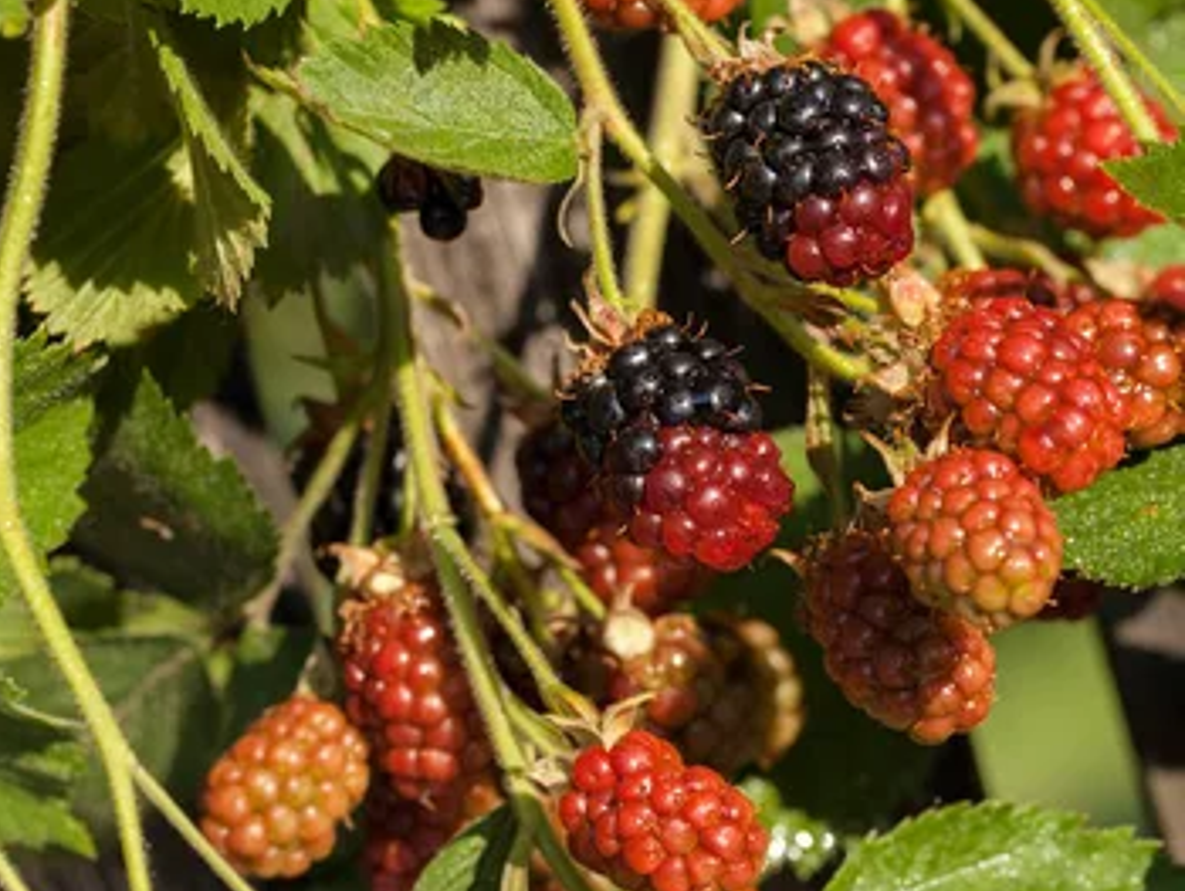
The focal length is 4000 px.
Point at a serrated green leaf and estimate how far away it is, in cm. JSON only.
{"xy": [445, 99], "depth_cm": 41.6}
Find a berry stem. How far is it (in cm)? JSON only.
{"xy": [8, 475], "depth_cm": 38.7}
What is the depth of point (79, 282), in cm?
45.1
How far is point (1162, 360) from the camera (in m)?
0.420
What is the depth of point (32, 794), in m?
0.459
